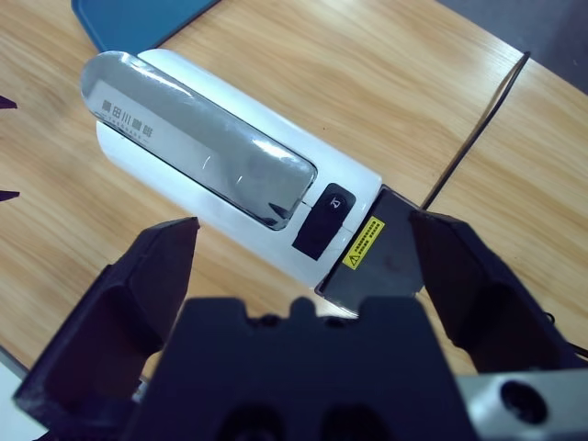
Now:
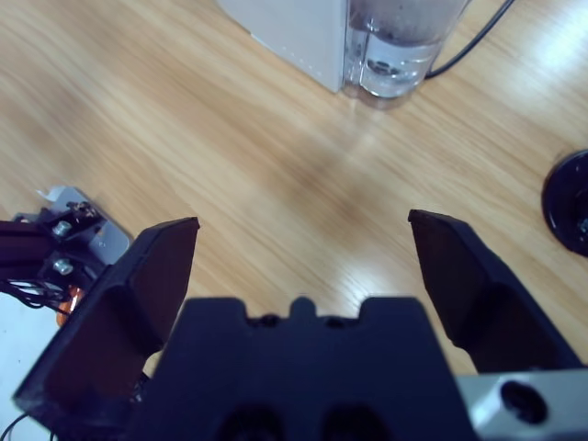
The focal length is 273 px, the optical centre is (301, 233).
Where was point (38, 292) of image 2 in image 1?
out of view
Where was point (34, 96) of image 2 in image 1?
[56, 274]
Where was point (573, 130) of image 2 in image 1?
hidden
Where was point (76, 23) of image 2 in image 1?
[83, 208]
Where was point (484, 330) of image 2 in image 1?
on the gripper
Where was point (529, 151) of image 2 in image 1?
hidden
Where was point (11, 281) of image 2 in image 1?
out of view
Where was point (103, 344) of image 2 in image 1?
on the gripper
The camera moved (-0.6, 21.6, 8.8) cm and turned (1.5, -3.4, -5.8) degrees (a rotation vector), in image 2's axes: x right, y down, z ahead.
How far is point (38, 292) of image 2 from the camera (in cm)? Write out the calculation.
Match in image 1: out of view, so can't triangulate
Depth ≈ 28.0 cm
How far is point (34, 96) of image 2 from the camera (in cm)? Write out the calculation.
Match in image 1: (56, 274)
Lens distortion: too large to triangulate
Depth ≈ 34.2 cm
